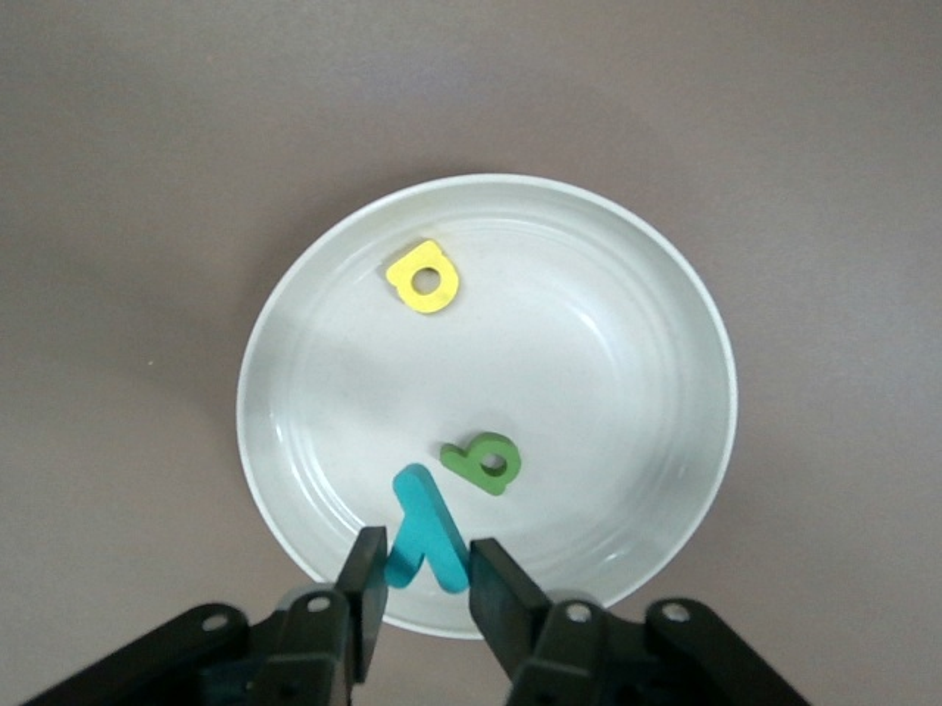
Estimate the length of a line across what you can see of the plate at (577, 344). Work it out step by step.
Actual size ≈ 19.2 cm
Opposite edges: (243, 362), (735, 405)
Size in the image = √((735 − 243)² + (405 − 362)²) = 494 px
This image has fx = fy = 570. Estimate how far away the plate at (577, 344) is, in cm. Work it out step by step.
Depth = focal length × actual size ÷ size in the image = 570 × 19.2 ÷ 494 = 22.2 cm
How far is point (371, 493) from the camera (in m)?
0.254
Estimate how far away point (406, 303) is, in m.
0.225
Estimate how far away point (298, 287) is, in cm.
20.9
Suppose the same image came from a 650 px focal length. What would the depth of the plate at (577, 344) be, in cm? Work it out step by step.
Depth = focal length × actual size ÷ size in the image = 650 × 19.2 ÷ 494 = 25.3 cm
